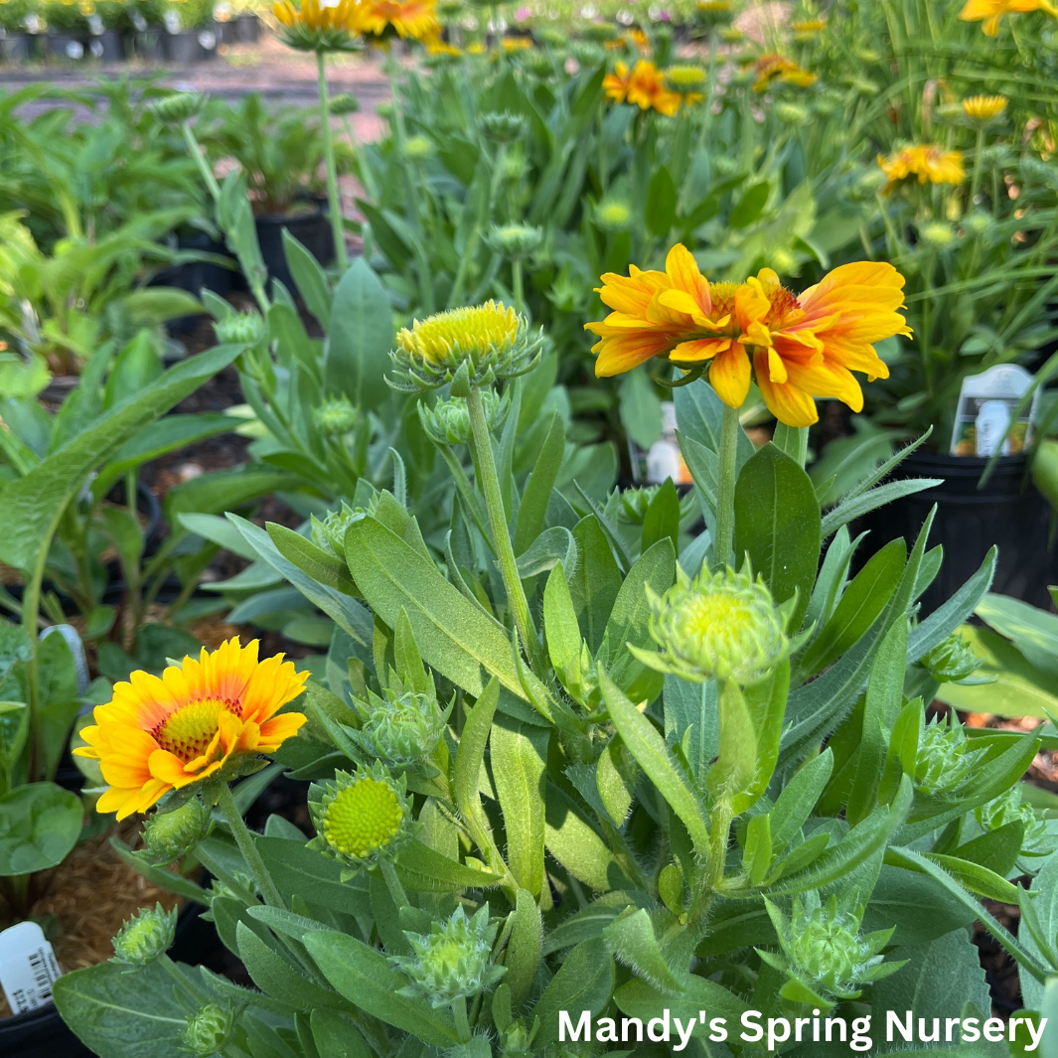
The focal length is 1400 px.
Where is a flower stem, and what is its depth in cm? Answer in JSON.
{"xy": [501, 528], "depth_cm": 40.3}
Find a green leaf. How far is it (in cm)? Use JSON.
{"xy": [779, 526], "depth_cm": 44.0}
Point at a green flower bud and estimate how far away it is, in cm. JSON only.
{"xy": [717, 630], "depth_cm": 34.6}
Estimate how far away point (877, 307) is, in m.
0.383
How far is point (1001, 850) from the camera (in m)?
0.407
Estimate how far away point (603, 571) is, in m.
0.458
